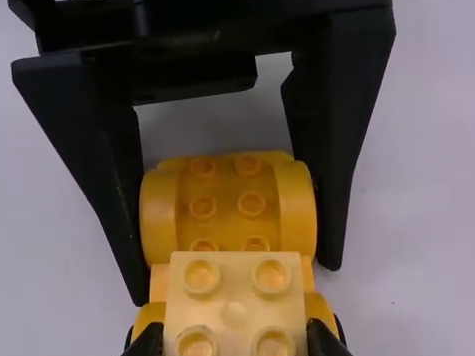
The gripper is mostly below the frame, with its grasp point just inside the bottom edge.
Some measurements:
Operator: How far is the pale yellow two-by-two block at (233, 300) from me, looking through this camera (millimeters)?
Robot: 92
Operator: Aligning with the pale yellow two-by-two block at (233, 300). Lateral correction? Vertical correction (millimeters)? Positive means right and down.
Robot: (0, -11)
